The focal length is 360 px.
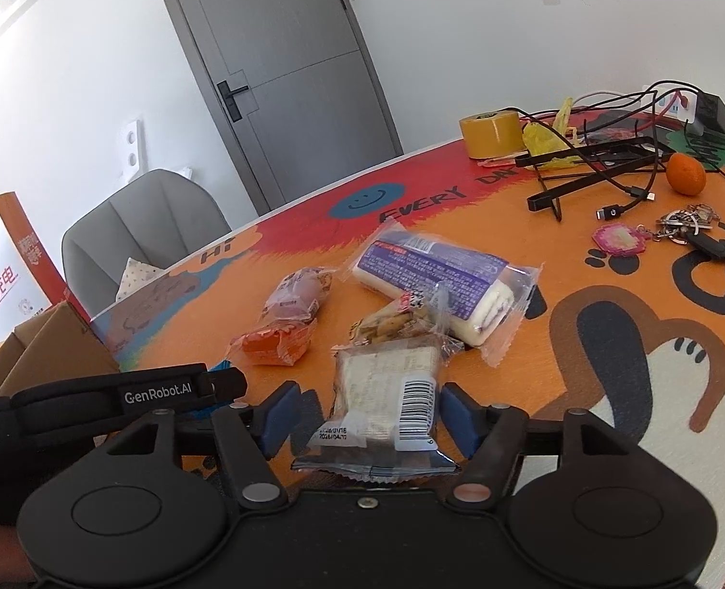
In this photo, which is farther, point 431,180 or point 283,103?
point 283,103

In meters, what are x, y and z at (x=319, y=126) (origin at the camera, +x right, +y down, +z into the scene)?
(-0.231, -0.897, 1.767)

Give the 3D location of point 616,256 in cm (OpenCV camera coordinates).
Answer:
(17.2, -2.7, 19.9)

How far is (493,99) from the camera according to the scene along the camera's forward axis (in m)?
0.932

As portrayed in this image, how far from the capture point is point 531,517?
0.150 feet

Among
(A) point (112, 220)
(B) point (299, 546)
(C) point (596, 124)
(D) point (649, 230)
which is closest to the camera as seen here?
(B) point (299, 546)

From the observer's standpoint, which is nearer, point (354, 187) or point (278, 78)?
point (354, 187)

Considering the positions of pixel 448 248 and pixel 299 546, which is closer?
pixel 299 546

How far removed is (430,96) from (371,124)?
0.592 meters

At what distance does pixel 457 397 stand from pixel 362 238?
24.7 centimetres

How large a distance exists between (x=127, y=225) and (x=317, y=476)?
0.976m

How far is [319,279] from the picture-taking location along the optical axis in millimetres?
264

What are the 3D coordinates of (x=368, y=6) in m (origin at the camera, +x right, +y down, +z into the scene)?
(0.024, -1.359, 1.295)

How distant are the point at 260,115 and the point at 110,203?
42.54 inches

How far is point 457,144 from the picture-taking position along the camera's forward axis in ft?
1.673

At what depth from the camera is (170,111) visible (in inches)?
58.44

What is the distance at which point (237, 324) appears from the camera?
292 mm

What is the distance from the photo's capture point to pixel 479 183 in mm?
360

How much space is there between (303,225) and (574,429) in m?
0.391

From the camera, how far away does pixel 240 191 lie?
5.931 ft

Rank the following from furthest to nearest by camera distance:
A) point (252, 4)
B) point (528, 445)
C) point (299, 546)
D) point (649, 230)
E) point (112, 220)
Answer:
point (252, 4) → point (112, 220) → point (649, 230) → point (528, 445) → point (299, 546)

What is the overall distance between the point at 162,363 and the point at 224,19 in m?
1.873

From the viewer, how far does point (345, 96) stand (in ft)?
5.654
